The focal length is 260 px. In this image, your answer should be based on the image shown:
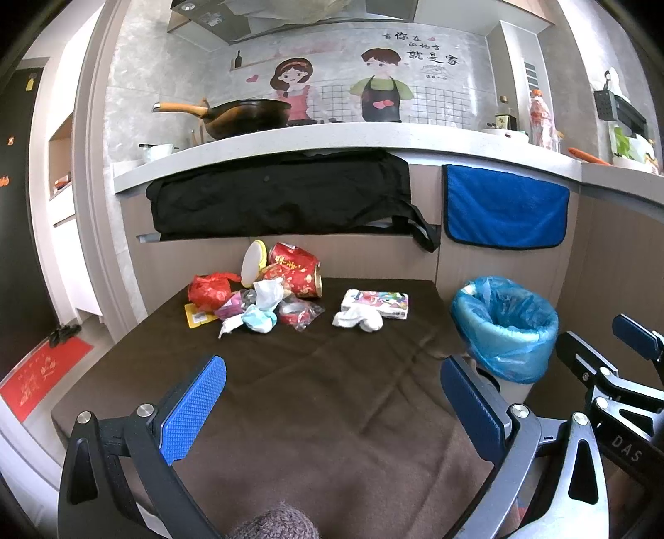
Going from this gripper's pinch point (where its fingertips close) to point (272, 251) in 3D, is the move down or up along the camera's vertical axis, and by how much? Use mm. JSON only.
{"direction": "up", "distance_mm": 94}

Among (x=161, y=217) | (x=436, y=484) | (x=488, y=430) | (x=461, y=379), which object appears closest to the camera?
(x=488, y=430)

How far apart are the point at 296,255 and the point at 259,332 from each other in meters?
0.21

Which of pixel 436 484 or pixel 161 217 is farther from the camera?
pixel 161 217

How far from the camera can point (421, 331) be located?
1.240ft

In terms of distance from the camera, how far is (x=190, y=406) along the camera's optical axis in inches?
2.86

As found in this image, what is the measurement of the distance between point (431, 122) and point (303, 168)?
0.74m

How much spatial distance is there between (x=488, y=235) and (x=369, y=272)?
0.29 m

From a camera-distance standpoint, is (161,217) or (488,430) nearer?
(488,430)

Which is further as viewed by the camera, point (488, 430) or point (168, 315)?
point (168, 315)

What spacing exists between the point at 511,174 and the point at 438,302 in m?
0.33

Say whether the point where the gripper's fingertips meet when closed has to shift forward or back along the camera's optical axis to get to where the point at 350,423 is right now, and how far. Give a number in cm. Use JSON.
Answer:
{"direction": "forward", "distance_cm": 10.3}

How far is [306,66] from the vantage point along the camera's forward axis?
2.730 feet

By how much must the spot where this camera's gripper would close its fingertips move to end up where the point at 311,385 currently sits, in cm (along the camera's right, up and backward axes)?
(-2.6, -9.2, -15.6)

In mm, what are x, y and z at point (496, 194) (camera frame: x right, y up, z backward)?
(351, 183, -443)

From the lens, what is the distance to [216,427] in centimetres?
22.1

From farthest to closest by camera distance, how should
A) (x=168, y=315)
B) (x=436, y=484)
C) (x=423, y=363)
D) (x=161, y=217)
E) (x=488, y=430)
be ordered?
(x=161, y=217) → (x=168, y=315) → (x=423, y=363) → (x=436, y=484) → (x=488, y=430)

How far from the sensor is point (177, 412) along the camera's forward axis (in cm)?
6.4

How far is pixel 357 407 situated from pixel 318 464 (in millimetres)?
81

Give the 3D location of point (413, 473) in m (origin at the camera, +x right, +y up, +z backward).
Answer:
(0.072, -0.173, -0.172)

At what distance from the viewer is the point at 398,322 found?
0.41m

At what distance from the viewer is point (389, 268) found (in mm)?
563

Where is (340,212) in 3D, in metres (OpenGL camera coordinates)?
(0.017, 0.140, -0.522)

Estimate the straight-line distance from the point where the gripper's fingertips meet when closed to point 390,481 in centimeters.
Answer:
15.5

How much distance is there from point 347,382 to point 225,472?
17.6 cm

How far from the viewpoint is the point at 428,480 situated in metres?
0.16

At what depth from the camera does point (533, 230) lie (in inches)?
17.84
